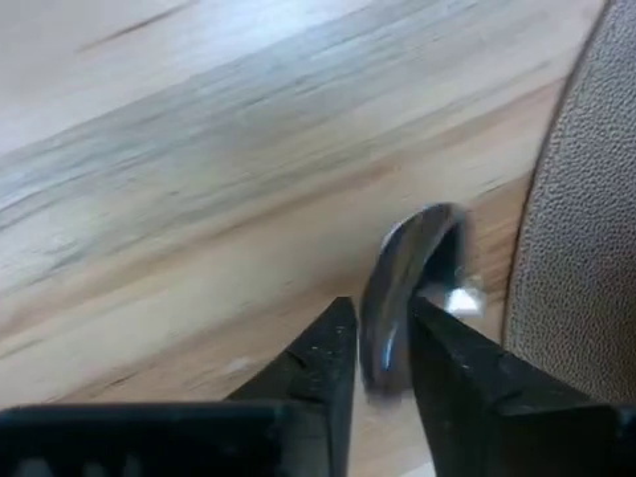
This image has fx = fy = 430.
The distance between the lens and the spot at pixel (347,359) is 0.08 m.
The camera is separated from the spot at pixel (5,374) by 0.12 m.
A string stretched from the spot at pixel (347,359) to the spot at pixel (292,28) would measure 0.08 m.
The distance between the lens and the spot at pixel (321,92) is 0.11 m.
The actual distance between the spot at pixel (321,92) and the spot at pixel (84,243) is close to 0.07 m.
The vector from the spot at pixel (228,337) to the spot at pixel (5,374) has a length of 0.06 m.
